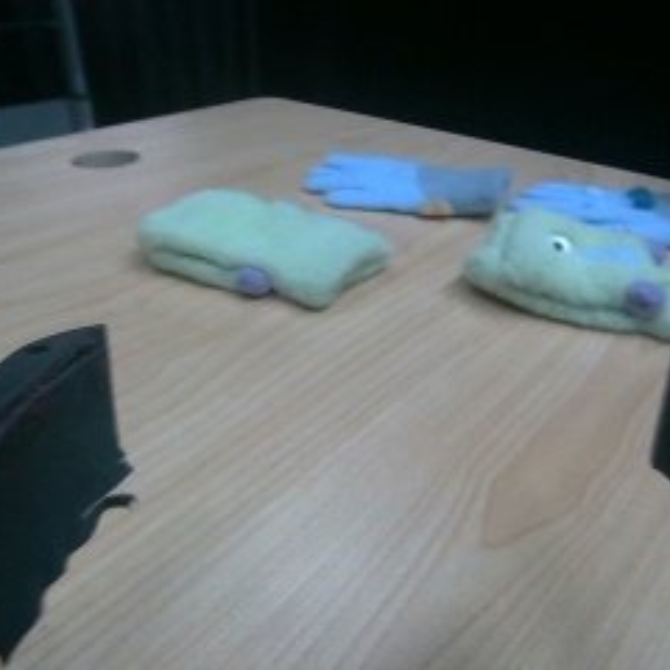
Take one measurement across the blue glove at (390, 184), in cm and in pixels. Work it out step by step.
True size ≈ 12.7 cm
Endpoints: (308, 177), (503, 196)
Size in pixels = √((503 − 308)² + (196 − 177)²) = 196 px
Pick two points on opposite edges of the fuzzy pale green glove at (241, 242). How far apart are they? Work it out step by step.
True size ≈ 11.0 cm
Endpoints: (146, 221), (372, 273)
Size in pixels = √((372 − 146)² + (273 − 221)²) = 232 px
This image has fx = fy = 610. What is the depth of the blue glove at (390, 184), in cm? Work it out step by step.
Depth = focal length × true size / size in pixels = 610 × 12.7 / 196 = 39.5 cm
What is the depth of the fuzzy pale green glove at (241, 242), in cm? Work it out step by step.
Depth = focal length × true size / size in pixels = 610 × 11.0 / 232 = 28.9 cm
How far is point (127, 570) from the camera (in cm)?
15.2
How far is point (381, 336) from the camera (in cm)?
24.9
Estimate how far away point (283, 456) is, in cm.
18.9
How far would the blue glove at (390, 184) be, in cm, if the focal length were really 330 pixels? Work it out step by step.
Depth = focal length × true size / size in pixels = 330 × 12.7 / 196 = 21.4 cm
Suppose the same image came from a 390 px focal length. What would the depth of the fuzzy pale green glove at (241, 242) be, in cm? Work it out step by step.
Depth = focal length × true size / size in pixels = 390 × 11.0 / 232 = 18.5 cm
